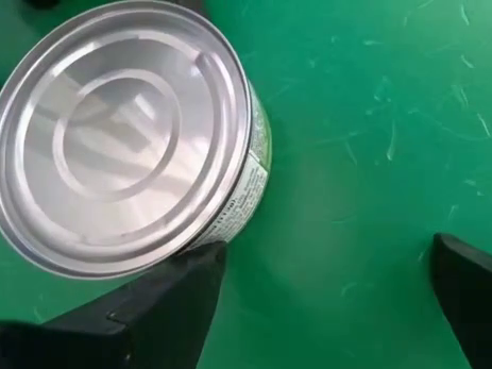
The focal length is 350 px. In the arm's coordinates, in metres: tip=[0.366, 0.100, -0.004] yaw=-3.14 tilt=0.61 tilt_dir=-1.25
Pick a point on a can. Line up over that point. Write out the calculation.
Can: pixel (120, 139)
Where the gripper would land: (327, 251)
Gap right in the image ≈ -0.063 m
Gap up in the image ≈ 0.035 m
Image right, in the arm's axes = (cos(yaw), sin(yaw)) = (cos(-3.14), sin(-3.14)) = (-1.000, -0.002)
Image up, in the arm's axes = (-sin(yaw), cos(yaw)) = (0.002, -1.000)
Move = gap right · image right + gap up · image up = -0.063 · (-1.000, -0.002) + 0.035 · (0.002, -1.000) = (0.063, -0.035) m
Goal = tip + move = (0.366, 0.100) + (0.063, -0.035) = (0.429, 0.065) m
Distance to move = √(0.063² + (-0.035)²) = 0.072 m
Lined up to begin with (within 0.02 m)? 0.072 ≥ 0.02, so no
